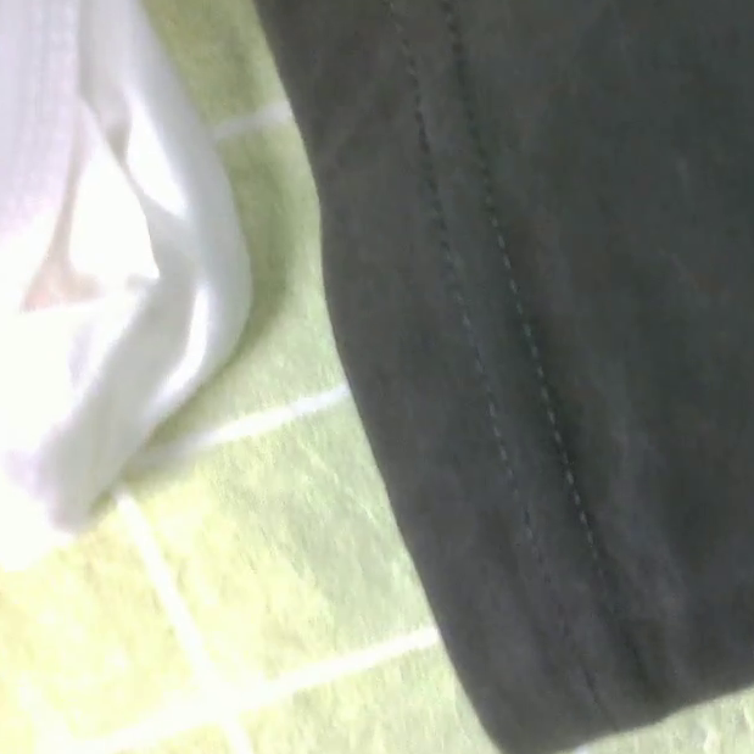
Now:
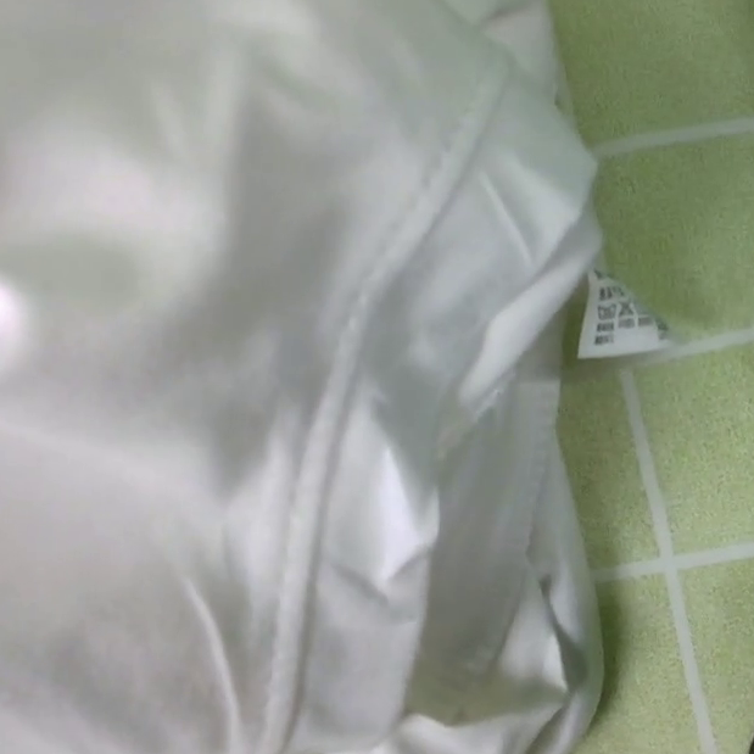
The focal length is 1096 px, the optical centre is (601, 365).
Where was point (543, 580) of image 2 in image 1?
[108, 120]
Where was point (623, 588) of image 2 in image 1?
[268, 141]
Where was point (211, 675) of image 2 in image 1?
out of view
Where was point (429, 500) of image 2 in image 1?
out of view
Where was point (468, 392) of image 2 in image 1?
out of view
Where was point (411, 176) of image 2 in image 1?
out of view
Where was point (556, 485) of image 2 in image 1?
out of view
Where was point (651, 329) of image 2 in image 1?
out of view
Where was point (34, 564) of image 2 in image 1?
out of view
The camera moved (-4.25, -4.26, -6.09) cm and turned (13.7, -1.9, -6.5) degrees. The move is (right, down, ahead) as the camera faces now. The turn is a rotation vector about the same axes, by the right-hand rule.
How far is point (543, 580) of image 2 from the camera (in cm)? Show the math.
Same point in image 1: (108, 120)
Lens distortion: too large to triangulate
Depth by eye ≈ 20.2 cm
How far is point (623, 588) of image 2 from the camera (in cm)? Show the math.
Same point in image 1: (268, 141)
Lens distortion: small
Without the rotation = (268, 141) rotated by (-13.7, 1.9, 6.5) degrees = (327, 374)
Disparity in x = 327 - 623 = -296 px
Pixels from centre = 327 - 601 = -274 px
Depth = (focal length · move right - pixels from centre · move ahead) / disparity = (1096 · (-4.25) - (-274) · (-6.09)) / (-296) = (-4658 - 1668.66) / (-296) = -6326.66 / (-296) = 21.4 cm
